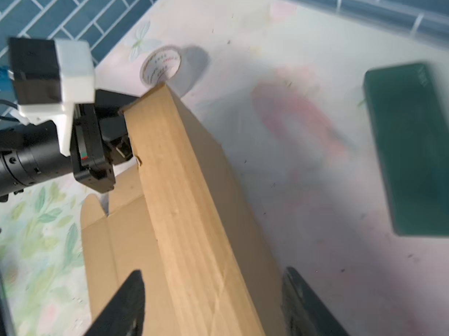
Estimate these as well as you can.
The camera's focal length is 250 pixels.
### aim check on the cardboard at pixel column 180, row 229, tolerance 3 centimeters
Nope

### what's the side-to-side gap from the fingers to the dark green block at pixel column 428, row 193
23.2 centimeters to the right, roughly.

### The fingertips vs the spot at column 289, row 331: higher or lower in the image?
The fingertips are higher in the image.

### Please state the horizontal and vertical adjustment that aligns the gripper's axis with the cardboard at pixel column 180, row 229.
You'd move 1.9 centimeters to the left and 4.4 centimeters down.

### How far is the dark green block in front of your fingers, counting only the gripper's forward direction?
14.4 centimeters along the approach axis.

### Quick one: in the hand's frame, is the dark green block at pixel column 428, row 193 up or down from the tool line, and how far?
The gripper should go 7.4 centimeters down.

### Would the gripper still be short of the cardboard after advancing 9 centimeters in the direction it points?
Nope

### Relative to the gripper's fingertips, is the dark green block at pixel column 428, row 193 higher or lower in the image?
The dark green block at pixel column 428, row 193 is higher in the image.

